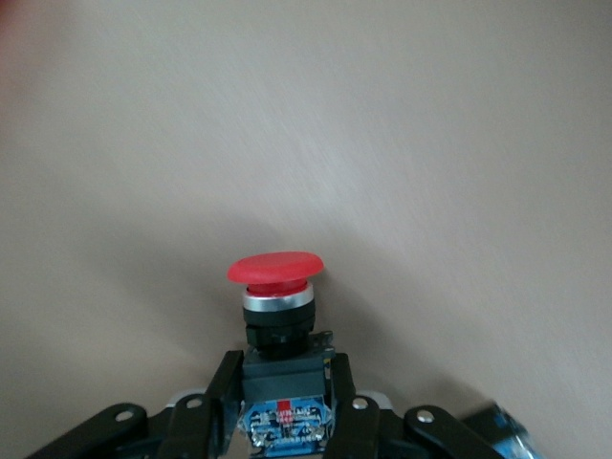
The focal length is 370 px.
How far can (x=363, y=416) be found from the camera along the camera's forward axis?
4.32 inches

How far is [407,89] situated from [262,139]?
73mm

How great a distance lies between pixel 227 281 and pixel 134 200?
59mm

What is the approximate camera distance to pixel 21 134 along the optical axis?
0.175 m

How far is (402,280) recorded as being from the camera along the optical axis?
17.9 centimetres

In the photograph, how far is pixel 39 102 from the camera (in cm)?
17.5

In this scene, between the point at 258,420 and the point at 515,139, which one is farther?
the point at 515,139

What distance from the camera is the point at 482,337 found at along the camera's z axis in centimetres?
18.0

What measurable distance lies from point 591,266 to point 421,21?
144mm

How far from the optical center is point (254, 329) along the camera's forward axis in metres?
0.149

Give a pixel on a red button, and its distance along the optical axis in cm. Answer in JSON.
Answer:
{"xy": [276, 273], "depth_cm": 14.5}

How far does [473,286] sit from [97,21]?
0.220 m

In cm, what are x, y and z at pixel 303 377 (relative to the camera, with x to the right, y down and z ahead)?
(-0.2, 5.7, 14.6)

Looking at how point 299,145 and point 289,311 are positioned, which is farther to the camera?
point 299,145

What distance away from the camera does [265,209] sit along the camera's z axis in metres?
0.177

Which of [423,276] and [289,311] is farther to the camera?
[423,276]

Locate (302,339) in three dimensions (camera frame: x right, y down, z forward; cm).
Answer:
(-0.3, 4.4, 15.2)

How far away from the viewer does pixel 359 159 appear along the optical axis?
0.579 feet
